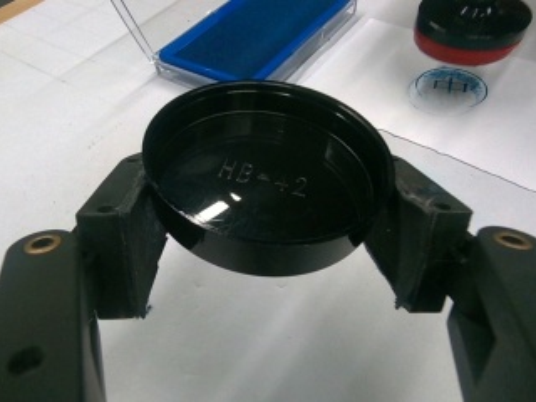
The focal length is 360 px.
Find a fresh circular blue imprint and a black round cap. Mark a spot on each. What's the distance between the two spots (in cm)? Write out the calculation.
Fresh circular blue imprint: pixel (449, 86), depth ≈ 21.7 cm
Black round cap: pixel (267, 196), depth ≈ 10.5 cm
Difference in the image plane ≈ 13.6 cm
Depth difference = 21.7 - 10.5 = 11.2 cm
Straight-line distance = √(difference in the image plane² + depth difference²) = √(13.6² + 11.2²) = 17.6 cm
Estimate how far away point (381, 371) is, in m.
0.130
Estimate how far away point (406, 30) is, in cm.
25.9
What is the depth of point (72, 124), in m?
0.243
